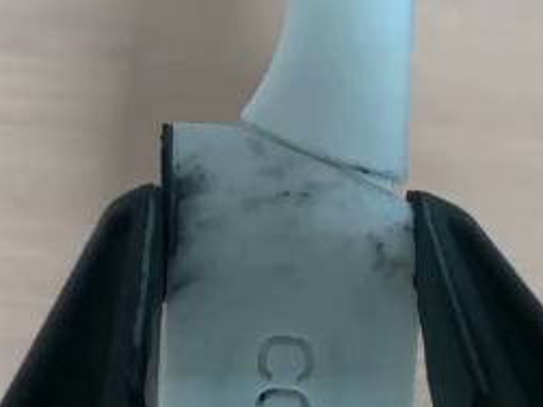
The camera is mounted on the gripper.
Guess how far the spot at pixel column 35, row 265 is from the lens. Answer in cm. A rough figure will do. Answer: 28 cm.
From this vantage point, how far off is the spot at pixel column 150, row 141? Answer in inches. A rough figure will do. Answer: 12 in.
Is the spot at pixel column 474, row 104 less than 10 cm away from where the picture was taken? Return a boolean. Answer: False
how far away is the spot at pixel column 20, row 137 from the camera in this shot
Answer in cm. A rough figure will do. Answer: 30 cm.
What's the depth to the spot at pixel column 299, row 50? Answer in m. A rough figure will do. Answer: 0.13 m.
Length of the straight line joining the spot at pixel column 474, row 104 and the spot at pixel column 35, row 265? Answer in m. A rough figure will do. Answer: 0.20 m.
